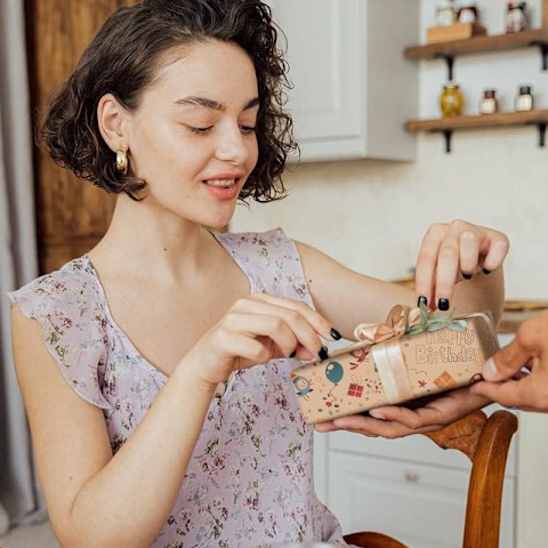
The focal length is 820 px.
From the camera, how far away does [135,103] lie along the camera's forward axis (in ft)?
4.07

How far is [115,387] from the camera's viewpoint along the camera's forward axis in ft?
3.74

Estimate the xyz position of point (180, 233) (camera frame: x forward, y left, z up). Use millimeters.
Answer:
(1303, 147, 64)

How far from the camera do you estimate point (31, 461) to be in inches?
130

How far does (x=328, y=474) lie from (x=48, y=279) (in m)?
1.58

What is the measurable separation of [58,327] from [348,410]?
1.39 feet

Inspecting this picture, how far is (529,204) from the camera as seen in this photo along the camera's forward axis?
2613 mm

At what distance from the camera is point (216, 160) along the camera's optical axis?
1217mm

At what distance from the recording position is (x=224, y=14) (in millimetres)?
1262

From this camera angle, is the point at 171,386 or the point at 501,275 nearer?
the point at 171,386

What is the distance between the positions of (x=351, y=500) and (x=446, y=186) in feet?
3.57

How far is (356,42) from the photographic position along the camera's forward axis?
2553 millimetres

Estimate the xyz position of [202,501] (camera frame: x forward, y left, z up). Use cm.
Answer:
(114, 10, -32)

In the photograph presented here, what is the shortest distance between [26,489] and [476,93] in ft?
7.41

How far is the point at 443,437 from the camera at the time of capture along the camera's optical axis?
1.11 meters

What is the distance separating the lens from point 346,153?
2.60 meters

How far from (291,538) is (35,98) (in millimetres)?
2737

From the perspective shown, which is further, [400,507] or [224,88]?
[400,507]

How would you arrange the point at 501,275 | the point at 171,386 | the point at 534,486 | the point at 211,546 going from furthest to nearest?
the point at 534,486 > the point at 501,275 > the point at 211,546 > the point at 171,386

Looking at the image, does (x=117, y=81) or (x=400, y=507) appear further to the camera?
(x=400, y=507)

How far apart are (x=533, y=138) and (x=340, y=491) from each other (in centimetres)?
127

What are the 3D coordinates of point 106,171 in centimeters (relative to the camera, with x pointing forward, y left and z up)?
(130, 26, 16)

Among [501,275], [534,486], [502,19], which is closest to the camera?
[501,275]
